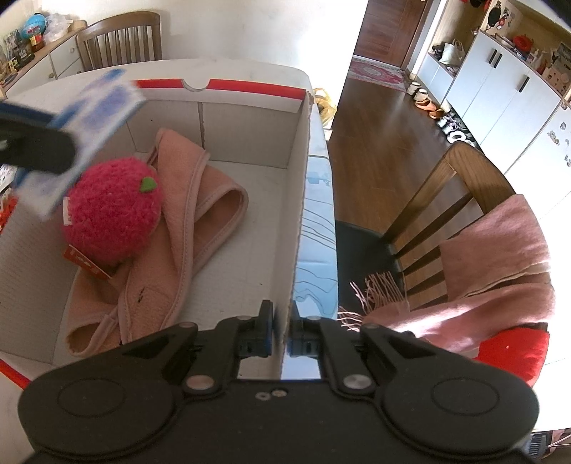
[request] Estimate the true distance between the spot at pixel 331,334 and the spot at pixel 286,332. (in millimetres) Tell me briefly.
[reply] About 27 mm.
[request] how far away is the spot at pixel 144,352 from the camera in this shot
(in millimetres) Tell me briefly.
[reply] The camera is 68 mm from the spot at pixel 144,352.
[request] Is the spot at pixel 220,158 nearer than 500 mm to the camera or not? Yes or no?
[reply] Yes.
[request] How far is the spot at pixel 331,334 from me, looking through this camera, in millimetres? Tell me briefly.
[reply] It's 84 mm away.
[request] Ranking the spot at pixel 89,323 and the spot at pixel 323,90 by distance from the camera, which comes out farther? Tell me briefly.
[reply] The farther one is the spot at pixel 323,90.
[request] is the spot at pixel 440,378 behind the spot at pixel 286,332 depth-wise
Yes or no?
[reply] No.
